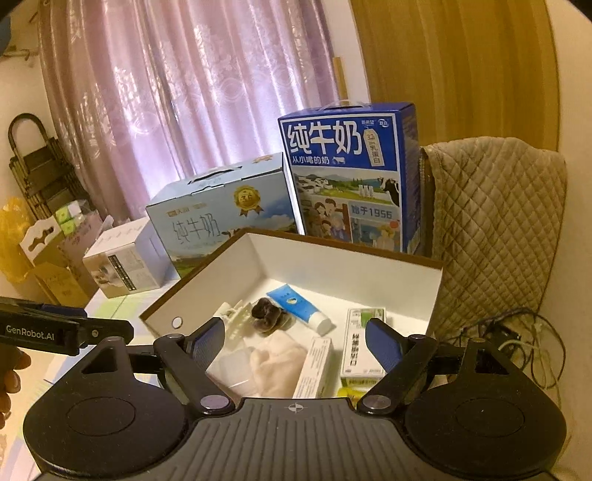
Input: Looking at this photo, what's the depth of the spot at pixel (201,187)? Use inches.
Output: About 18.4 inches from the camera.
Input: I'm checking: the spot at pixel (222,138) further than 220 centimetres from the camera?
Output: no
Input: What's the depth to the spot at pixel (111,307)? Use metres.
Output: Approximately 0.571 metres.
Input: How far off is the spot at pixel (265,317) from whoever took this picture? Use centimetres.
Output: I'd say 41.9 centimetres.
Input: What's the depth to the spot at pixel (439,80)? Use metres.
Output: The depth is 0.403 metres.
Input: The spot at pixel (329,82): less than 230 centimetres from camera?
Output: yes
